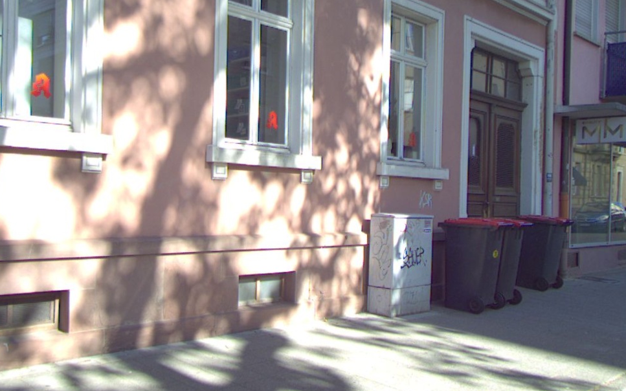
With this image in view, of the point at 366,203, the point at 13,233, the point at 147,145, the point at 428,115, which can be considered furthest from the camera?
the point at 428,115

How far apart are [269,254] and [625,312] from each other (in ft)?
16.3

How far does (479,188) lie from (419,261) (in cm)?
277

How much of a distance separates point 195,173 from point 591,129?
839 centimetres

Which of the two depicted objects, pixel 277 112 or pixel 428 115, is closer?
pixel 277 112

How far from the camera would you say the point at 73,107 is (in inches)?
190

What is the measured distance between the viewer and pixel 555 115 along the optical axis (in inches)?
431

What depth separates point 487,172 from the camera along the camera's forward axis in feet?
32.8

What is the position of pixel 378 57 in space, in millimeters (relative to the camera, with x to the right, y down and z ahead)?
(725, -1516, 7532)

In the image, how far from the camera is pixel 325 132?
6.87m

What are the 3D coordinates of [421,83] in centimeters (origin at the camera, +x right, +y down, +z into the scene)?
(138, -140, 866)

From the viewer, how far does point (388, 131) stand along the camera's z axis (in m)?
7.68

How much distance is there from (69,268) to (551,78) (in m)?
8.83

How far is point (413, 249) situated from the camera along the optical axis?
24.1ft

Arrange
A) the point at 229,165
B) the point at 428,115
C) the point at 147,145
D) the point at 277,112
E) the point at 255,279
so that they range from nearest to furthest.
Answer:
1. the point at 147,145
2. the point at 229,165
3. the point at 255,279
4. the point at 277,112
5. the point at 428,115

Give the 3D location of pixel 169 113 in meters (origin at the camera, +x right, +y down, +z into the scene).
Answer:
(-1.21, -0.67, 5.34)

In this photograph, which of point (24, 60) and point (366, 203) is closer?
point (24, 60)

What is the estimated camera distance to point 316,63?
6.74m

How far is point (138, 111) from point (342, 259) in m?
2.90

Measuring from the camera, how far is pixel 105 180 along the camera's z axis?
4.87 metres

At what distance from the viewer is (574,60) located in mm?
11759

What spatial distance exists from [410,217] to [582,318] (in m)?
2.32

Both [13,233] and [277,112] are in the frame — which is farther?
[277,112]
